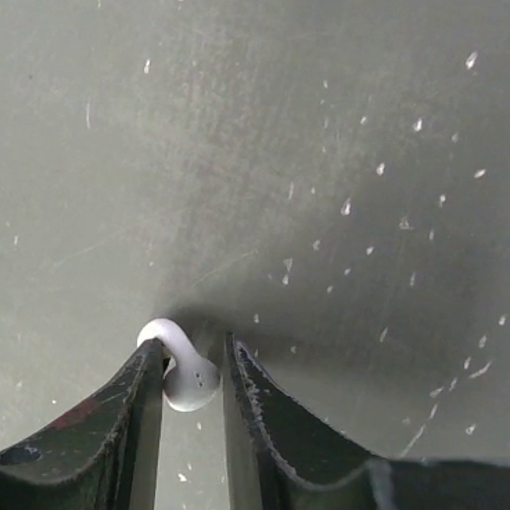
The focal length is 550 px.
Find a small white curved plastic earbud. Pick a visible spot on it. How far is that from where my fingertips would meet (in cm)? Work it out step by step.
Where the fingertips would meet: pixel (194, 349), depth ≈ 14.9 cm
Small white curved plastic earbud: pixel (194, 379), depth ≈ 15.2 cm
Forward = object depth - fingertip depth = 15.2 - 14.9 = 0.3 cm
Right of the fingertips ≈ 0.0 cm
Down from the fingertips ≈ 0.8 cm
Total distance = sqrt(forward^2 + right^2 + down^2) = sqrt(0.3^2 + 0.0^2 + 0.8^2) = 0.9 cm
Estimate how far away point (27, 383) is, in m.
0.20
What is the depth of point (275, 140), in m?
0.13
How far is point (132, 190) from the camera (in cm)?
15.5
